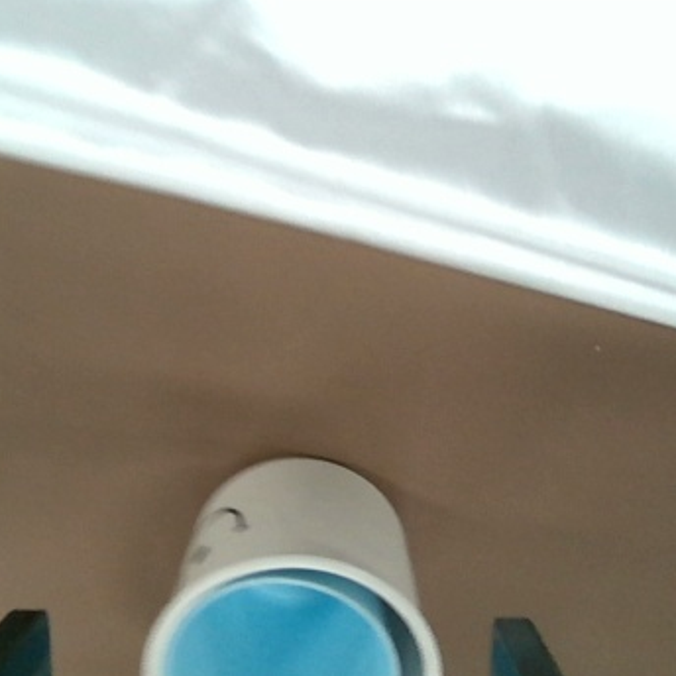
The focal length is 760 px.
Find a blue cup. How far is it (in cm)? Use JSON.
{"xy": [272, 667], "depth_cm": 25.8}
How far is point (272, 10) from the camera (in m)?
0.249
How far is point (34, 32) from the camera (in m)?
0.250
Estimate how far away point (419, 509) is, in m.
0.308
